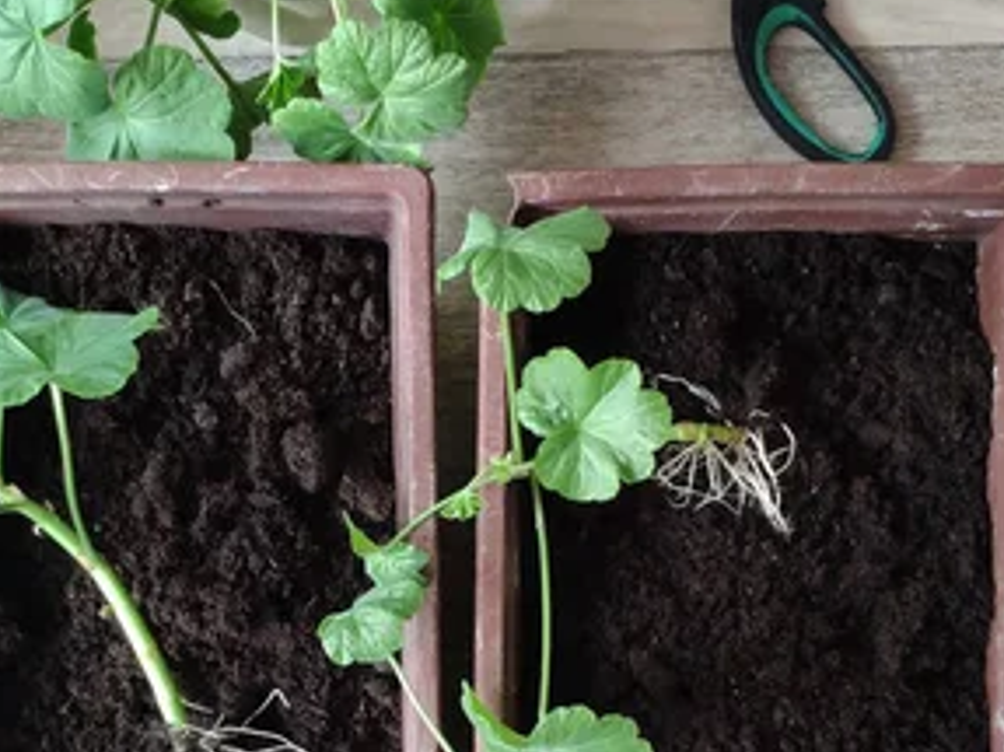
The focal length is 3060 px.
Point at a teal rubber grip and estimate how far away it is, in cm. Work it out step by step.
Pixel: (788, 106)
Endpoints: (764, 15), (869, 159)
Span in the image = √((869 − 764)² + (159 − 15)²) = 178 px
True span ≈ 6.2 cm
Distance = focal length × true span ÷ span in the image = 3060 × 6.2 ÷ 178 = 106.6 cm
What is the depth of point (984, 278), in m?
1.011
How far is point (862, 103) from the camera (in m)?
1.083
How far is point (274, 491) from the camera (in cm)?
99.4
